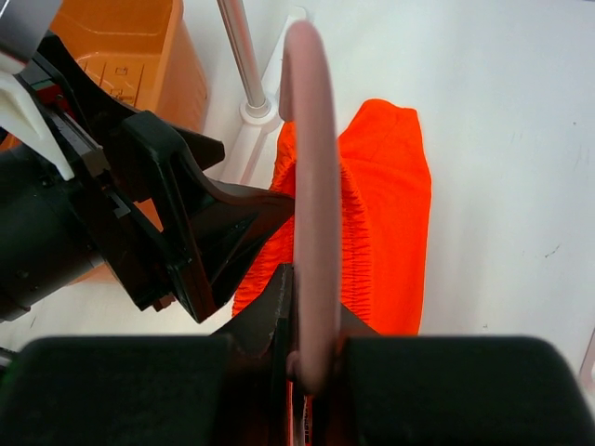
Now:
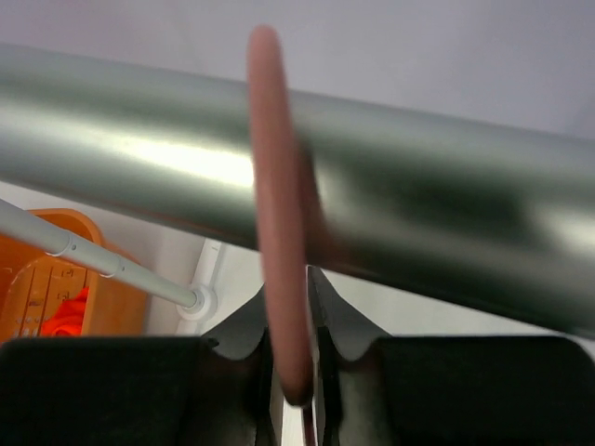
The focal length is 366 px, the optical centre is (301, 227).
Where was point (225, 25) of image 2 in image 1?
out of view
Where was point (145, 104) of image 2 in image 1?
out of view
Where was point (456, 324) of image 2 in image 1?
[534, 157]
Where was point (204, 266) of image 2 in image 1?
[271, 76]
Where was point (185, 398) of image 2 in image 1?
on the gripper
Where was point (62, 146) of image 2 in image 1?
out of view
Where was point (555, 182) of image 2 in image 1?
out of view
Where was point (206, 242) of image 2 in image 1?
[274, 54]
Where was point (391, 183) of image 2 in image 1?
out of view
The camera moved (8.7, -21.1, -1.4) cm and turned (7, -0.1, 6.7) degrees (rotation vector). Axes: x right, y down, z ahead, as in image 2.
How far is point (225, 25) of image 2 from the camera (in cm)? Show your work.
In image 1: out of view, so can't triangulate
Depth ≈ 45.6 cm
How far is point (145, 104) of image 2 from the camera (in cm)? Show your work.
In image 1: out of view, so can't triangulate
Depth ≈ 8.6 cm
